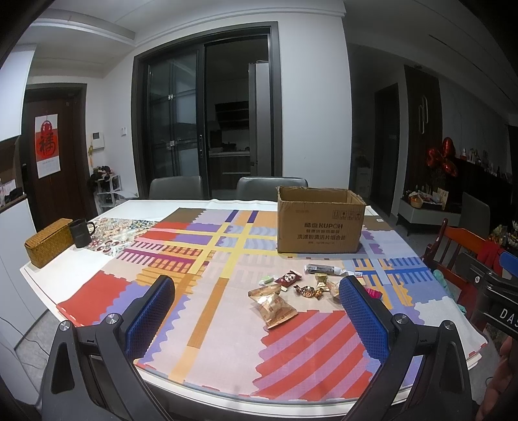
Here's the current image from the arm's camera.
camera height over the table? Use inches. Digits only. 11.7
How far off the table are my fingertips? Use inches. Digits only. 8.4
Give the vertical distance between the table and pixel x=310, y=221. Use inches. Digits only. 3.9
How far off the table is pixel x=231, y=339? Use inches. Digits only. 0.0
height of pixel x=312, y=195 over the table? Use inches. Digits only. 4.9
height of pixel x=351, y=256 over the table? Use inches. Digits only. 0.0
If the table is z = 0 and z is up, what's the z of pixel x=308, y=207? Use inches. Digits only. 5.3
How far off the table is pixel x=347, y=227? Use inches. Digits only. 3.2
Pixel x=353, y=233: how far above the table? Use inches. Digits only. 2.5
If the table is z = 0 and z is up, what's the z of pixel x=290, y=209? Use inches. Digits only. 5.1
